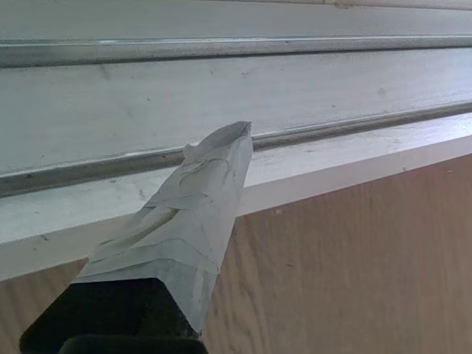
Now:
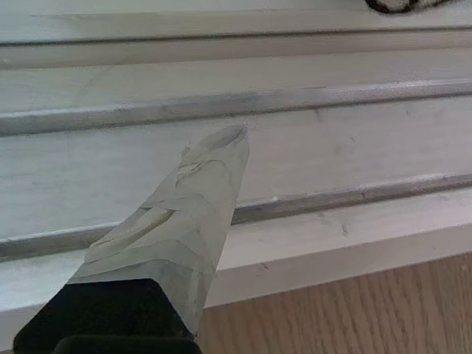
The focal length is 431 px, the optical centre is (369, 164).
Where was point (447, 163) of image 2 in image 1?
[254, 124]
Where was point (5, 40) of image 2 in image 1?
out of view
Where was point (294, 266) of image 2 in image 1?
[81, 235]
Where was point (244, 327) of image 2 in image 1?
[30, 291]
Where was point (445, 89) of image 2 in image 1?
[254, 48]
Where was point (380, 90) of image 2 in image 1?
[180, 45]
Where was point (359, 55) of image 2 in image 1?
[155, 3]
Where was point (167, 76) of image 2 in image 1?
out of view
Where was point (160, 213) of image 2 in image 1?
on the gripper
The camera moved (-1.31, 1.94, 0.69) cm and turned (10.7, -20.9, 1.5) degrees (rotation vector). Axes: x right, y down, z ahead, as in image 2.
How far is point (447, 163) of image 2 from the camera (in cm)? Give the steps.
Match in image 1: (254, 124)
Lens distortion: small
Corrected for the turn = (254, 124) rotated by (-10.7, 20.9, -1.5) degrees = (414, 206)
Disparity in y = 206 − 163 = 43 px
Pixels from centre = 206 − 164 = 42 px
Depth = (focal length × move down − pixels from centre × move ahead) / disparity = (431 × 1.94 − 42 × 0.69) / 43 = (836.14 − 28.98) / 43 = 807.16 / 43 = 18.8 cm
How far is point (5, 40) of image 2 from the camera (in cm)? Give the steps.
Match in image 1: out of view, so can't triangulate
Depth by eye ≈ 14.3 cm
